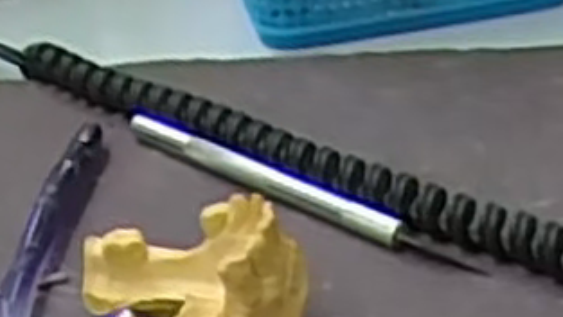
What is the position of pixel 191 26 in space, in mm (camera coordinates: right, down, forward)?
(-44, -64, 615)

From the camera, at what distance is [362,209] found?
0.36m

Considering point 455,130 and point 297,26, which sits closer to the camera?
point 455,130

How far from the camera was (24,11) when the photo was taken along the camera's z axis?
641mm

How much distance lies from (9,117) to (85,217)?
2.96 inches

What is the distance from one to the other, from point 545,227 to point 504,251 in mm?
13

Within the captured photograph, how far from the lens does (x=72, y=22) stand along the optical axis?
2.087ft

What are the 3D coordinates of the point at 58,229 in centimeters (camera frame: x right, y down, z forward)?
(-6.6, 2.1, 37.5)

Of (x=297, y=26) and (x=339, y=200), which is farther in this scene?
(x=297, y=26)

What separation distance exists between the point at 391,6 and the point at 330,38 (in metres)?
0.03

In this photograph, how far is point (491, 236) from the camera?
34.5 cm

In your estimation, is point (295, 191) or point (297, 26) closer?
point (295, 191)

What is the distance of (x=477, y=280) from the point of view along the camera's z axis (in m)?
0.34

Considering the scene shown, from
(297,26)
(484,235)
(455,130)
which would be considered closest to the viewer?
(484,235)

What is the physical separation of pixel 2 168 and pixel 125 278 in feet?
0.34

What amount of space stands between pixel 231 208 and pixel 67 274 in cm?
6.5

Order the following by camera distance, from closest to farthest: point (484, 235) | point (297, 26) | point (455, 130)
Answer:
point (484, 235) < point (455, 130) < point (297, 26)

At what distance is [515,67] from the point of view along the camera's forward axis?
447 mm

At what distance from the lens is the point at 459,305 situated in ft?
1.09

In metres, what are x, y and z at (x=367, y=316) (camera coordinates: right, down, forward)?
(0.022, 0.040, 0.331)

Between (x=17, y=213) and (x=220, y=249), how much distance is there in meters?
0.10

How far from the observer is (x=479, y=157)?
0.40 metres

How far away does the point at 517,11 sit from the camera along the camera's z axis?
0.49 metres
